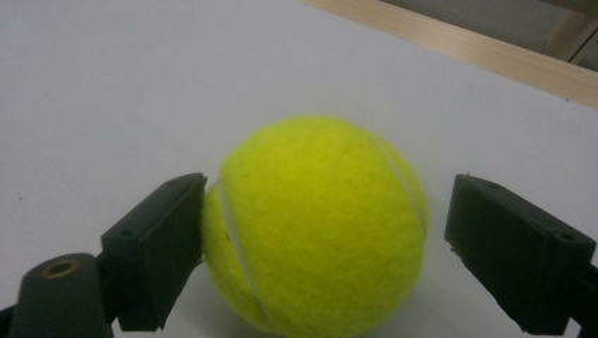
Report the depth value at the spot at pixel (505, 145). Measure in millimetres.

172

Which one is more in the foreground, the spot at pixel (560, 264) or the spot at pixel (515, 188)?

spot at pixel (560, 264)

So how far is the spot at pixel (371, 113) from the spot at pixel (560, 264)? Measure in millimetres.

129

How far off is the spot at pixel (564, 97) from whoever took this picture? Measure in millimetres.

203

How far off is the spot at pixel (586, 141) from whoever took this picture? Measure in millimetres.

178

